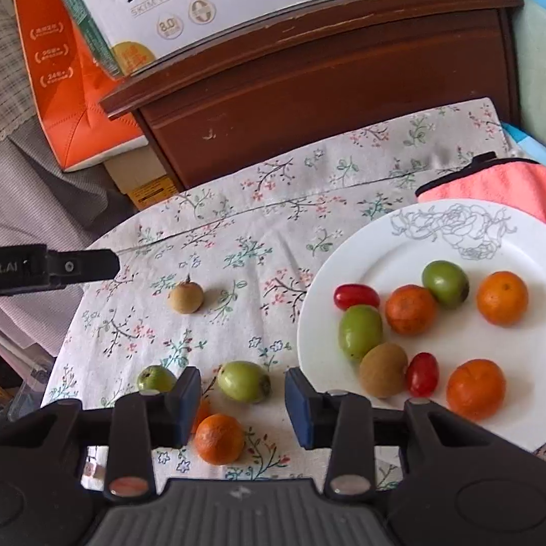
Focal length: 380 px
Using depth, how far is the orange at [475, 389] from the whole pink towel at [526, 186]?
Around 0.180 metres.
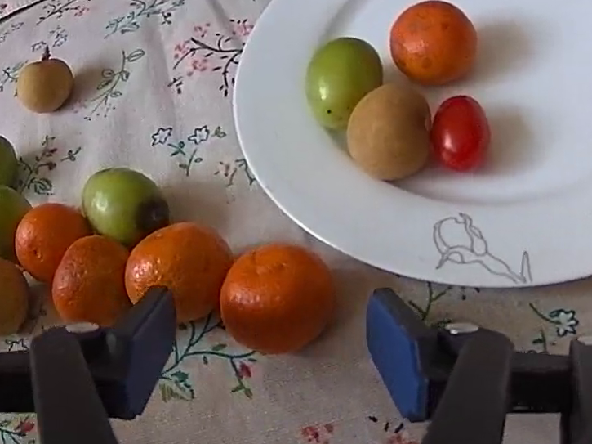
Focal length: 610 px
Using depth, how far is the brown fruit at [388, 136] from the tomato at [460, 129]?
Around 0.023 metres.
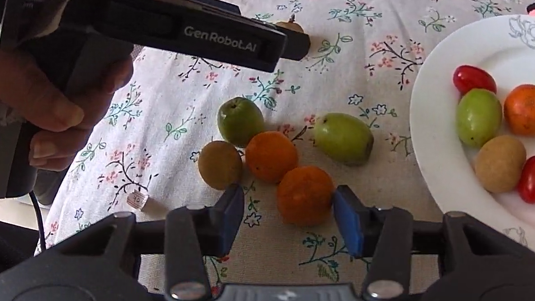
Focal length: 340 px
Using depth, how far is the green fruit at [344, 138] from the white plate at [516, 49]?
Around 0.153 metres.
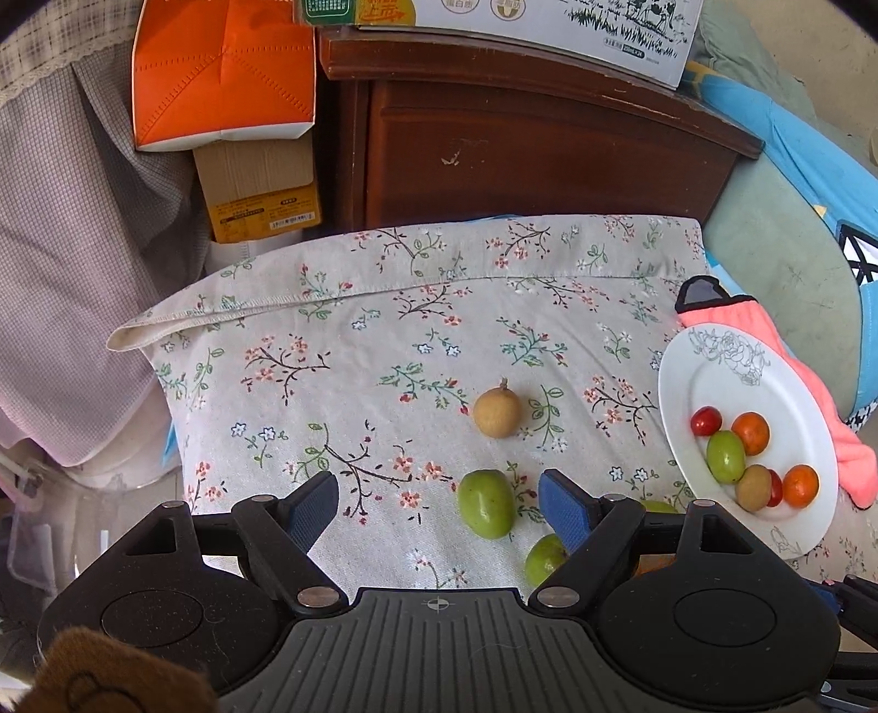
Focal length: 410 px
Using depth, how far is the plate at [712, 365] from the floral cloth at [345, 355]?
Around 0.278 metres.
